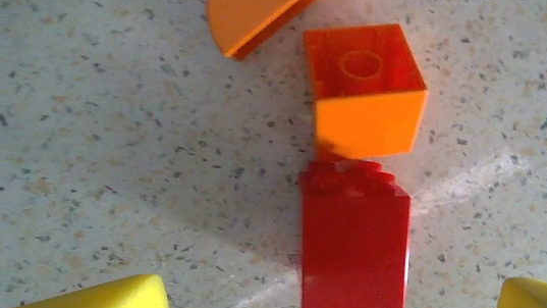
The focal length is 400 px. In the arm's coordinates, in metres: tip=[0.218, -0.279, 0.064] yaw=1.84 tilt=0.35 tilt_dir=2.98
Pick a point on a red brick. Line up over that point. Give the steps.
Red brick: pixel (355, 249)
Spot straight below the gripper: (319, 257)
Error right in the image: about 0.010 m
Error up in the image: about 0.002 m
Image right, in the arm's axes = (cos(yaw), sin(yaw)) = (cos(1.84), sin(1.84)) = (-0.266, 0.964)
Image up, in the arm's axes = (-sin(yaw), cos(yaw)) = (-0.964, -0.266)
Move = error right * image right + error up * image up = 0.010 * (-0.266, 0.964) + 0.002 * (-0.964, -0.266) = (-0.005, 0.009) m
Goal = tip + move = (0.218, -0.279) + (-0.005, 0.009) = (0.213, -0.270) m
Length of the move = sqrt((-0.005)^2 + 0.009^2) = 0.010 m
Lined up to begin with (within 0.02 m)? 0.010 < 0.02, so yes
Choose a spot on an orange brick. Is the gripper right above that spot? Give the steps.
Orange brick: pixel (366, 102)
Spot straight below the gripper: (319, 257)
Error right in the image: about 0.012 m
Error up in the image: about 0.044 m
Image right, in the arm's axes = (cos(yaw), sin(yaw)) = (cos(1.84), sin(1.84)) = (-0.266, 0.964)
Image up, in the arm's axes = (-sin(yaw), cos(yaw)) = (-0.964, -0.266)
Move = error right * image right + error up * image up = 0.012 * (-0.266, 0.964) + 0.044 * (-0.964, -0.266) = (-0.046, 0.000) m
Goal = tip + move = (0.218, -0.279) + (-0.046, 0.000) = (0.172, -0.279) m
Length of the move = sqrt((-0.046)^2 + 0.000^2) = 0.046 m
Lined up (within 0.02 m)? 0.046 >= 0.02, so no
